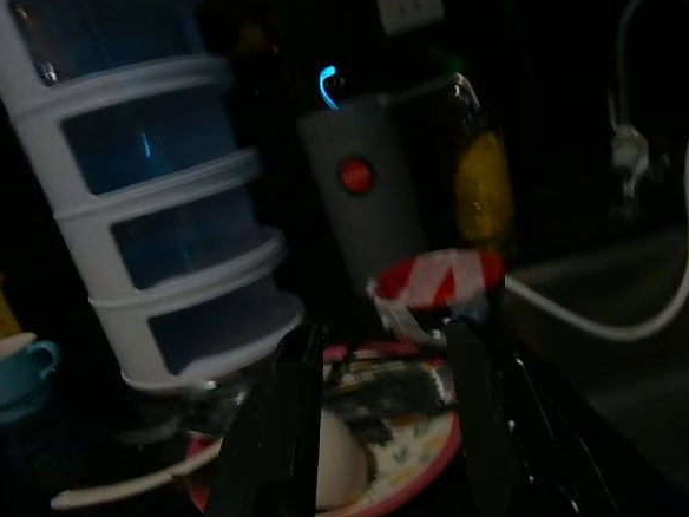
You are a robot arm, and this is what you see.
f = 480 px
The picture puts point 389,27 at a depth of 64.3 centimeters.
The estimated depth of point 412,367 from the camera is 40.1 centimeters.
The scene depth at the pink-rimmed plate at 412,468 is 30.2 centimeters.
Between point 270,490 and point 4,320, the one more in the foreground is point 270,490.
